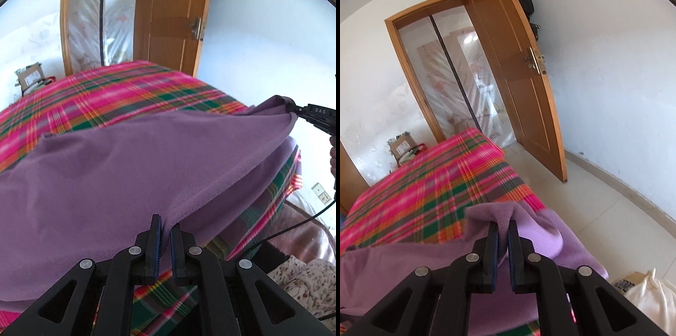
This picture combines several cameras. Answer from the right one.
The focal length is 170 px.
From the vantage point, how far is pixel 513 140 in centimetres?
211.0

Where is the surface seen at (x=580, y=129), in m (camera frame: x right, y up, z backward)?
(0.553, 0.302, -1.157)

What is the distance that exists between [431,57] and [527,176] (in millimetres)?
1607

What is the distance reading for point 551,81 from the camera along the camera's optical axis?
1168 millimetres

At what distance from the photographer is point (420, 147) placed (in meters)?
1.34

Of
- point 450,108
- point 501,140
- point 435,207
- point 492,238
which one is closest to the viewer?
point 492,238

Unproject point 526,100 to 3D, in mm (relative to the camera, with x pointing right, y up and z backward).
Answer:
(142, 535, -1223)

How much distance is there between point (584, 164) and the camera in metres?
1.27

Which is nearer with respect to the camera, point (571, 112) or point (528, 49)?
point (528, 49)

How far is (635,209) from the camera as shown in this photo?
82.2 centimetres

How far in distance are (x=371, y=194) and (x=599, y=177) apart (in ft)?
4.82

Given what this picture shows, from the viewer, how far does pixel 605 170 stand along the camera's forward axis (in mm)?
1073

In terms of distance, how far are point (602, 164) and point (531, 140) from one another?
696mm

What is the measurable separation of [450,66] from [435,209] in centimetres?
171.9

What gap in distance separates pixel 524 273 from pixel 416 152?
4.770 feet

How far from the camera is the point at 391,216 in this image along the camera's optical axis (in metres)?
0.36

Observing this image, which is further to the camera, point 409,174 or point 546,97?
point 546,97

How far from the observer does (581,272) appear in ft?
0.21

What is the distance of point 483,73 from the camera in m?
1.64

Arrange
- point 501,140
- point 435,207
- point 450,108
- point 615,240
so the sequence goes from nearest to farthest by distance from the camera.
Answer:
1. point 435,207
2. point 615,240
3. point 450,108
4. point 501,140

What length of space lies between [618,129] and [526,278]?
101.5 cm

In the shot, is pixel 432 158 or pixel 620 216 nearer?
pixel 432 158

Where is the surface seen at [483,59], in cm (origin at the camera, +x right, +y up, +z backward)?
(-25.7, 123.5, -157.1)
